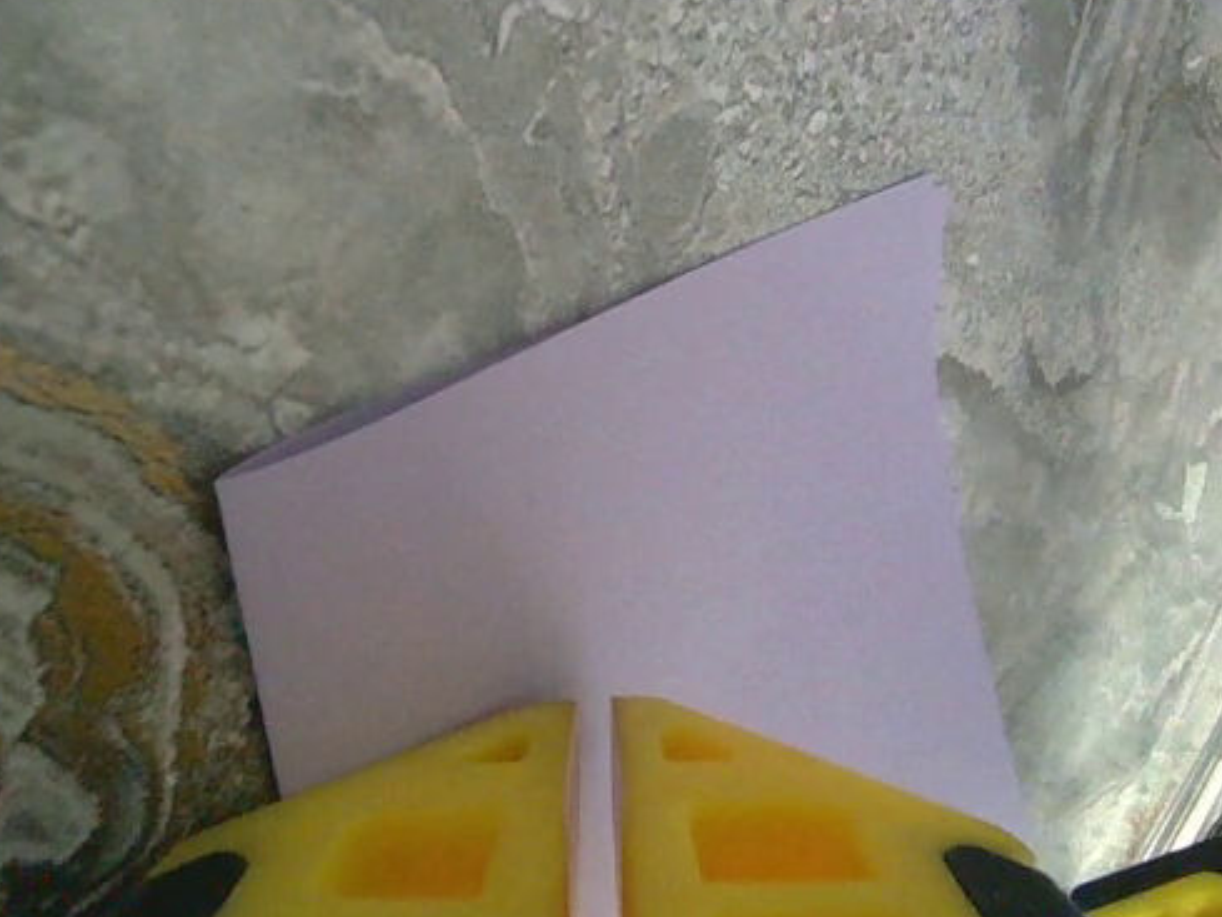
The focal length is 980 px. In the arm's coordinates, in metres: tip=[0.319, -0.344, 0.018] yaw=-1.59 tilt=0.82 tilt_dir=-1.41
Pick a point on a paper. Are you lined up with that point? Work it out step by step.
Paper: pixel (688, 500)
Going straight down, the gripper lands at: (562, 736)
Offset right in the picture ≈ 0.018 m
Offset up in the picture ≈ 0.019 m
Picture right, in the arm's axes = (cos(yaw), sin(yaw)) = (cos(-1.59), sin(-1.59)) = (-0.019, -1.000)
Picture up, in the arm's axes = (-sin(yaw), cos(yaw)) = (1.000, -0.019)
Move = offset right · picture right + offset up · picture up = 0.018 · (-0.019, -1.000) + 0.019 · (1.000, -0.019) = (0.019, -0.018) m
New position = tip + move = (0.319, -0.344) + (0.019, -0.018) = (0.338, -0.362) m
Length of the move = √(0.019² + (-0.018)²) = 0.026 m
Lined up (within 0.02 m)? 0.026 ≥ 0.02, so no
